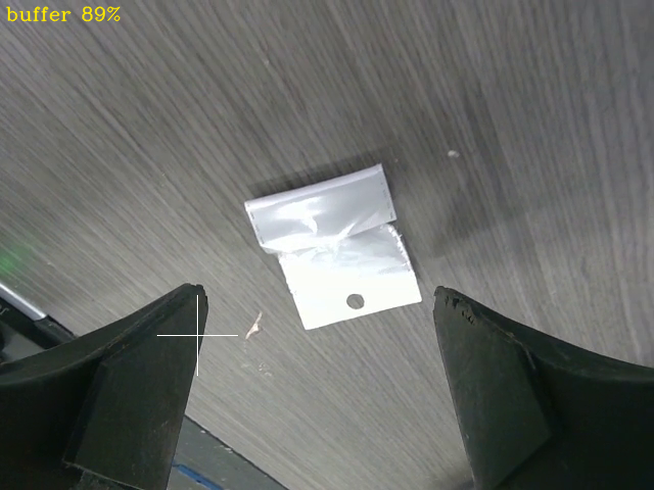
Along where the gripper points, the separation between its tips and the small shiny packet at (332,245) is 0.016 m.
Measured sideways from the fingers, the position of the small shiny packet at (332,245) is 0.005 m right.
